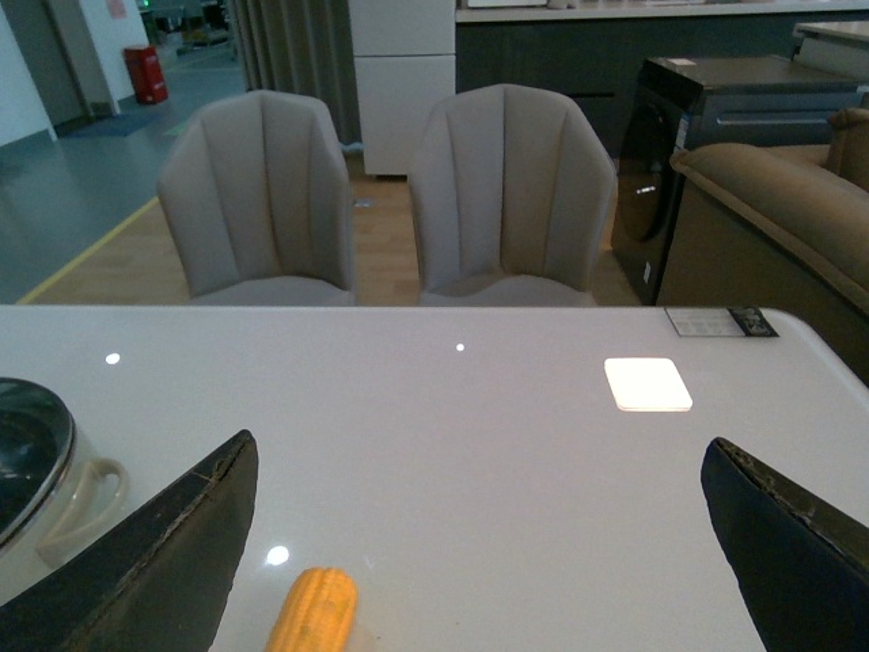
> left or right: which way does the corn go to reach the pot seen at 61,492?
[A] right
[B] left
[B]
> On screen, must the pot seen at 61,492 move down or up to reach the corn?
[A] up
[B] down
[B]
